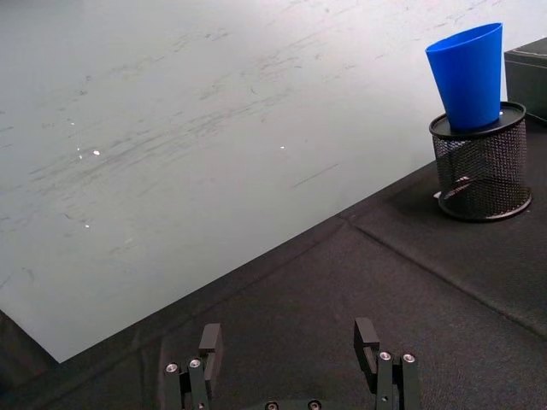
Out of point (368,374) and point (246,284), the one further from the camera is point (246,284).
The range offset of point (60,291) beyond point (99,343) is 252 mm.
Of point (197,187) and point (352,258), the one with the larger depth is point (197,187).
